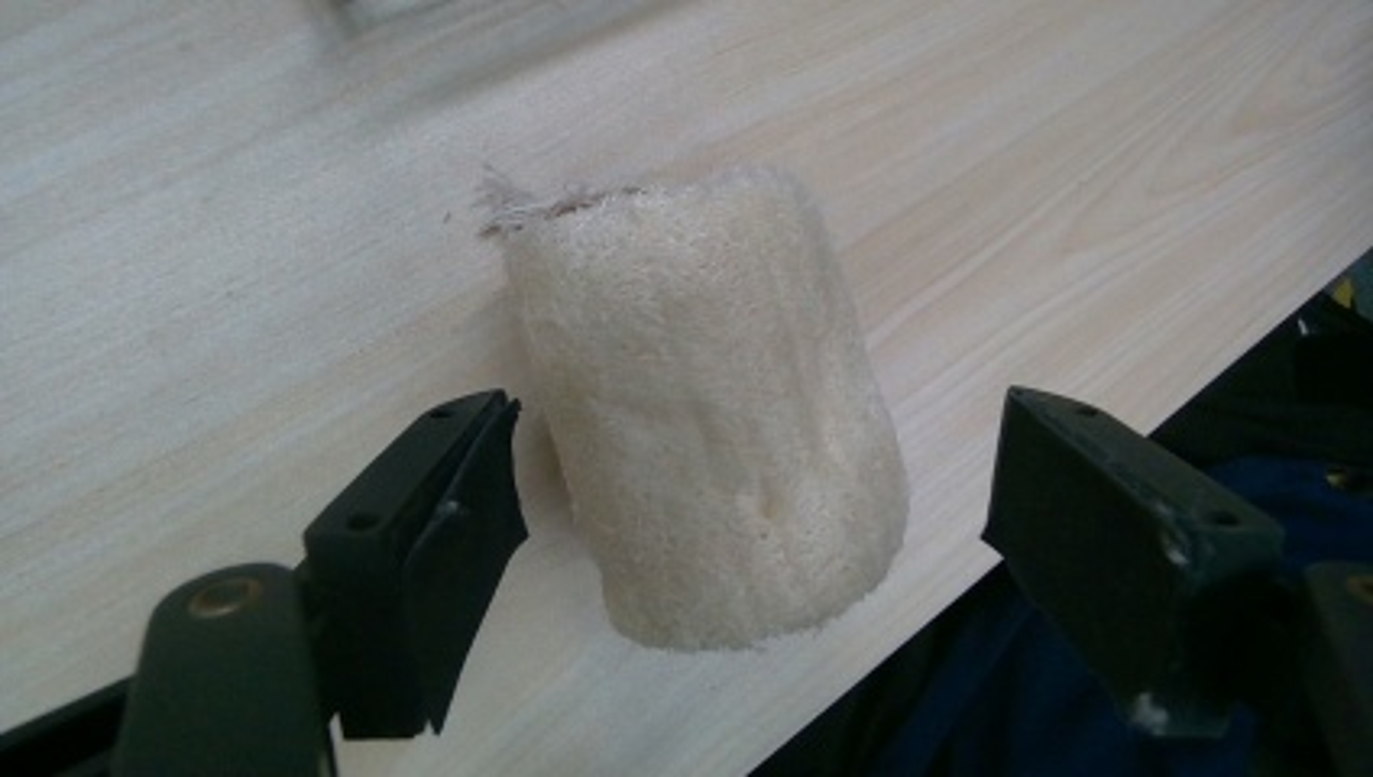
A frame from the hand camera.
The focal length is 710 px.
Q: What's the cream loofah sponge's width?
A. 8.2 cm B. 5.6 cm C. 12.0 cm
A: B
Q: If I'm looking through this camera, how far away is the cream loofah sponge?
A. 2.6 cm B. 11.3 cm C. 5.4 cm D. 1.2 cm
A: B
